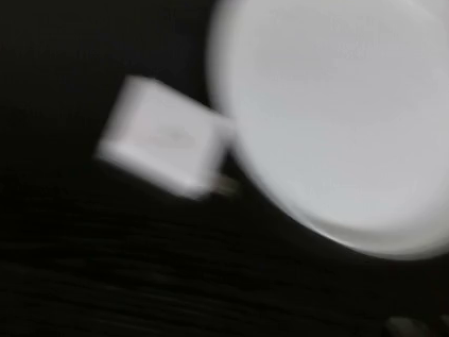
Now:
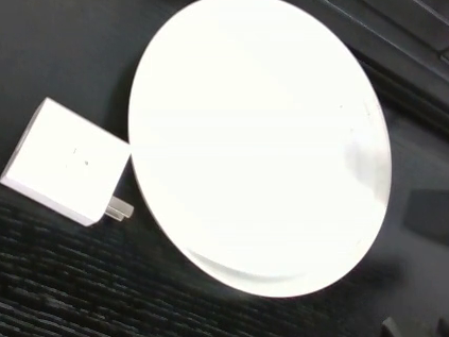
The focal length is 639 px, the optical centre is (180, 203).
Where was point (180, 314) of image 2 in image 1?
[282, 265]
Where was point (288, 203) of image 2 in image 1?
[372, 134]
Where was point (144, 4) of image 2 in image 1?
out of view
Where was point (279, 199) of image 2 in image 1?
[362, 132]
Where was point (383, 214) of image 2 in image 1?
out of view
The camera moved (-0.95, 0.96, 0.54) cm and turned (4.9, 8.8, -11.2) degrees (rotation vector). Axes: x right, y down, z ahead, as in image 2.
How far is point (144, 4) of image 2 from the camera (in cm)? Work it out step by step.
Match in image 1: out of view, so can't triangulate
Estimated depth: about 40.9 cm
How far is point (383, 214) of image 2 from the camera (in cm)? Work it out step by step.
Match in image 1: out of view, so can't triangulate
Estimated depth: about 44.3 cm
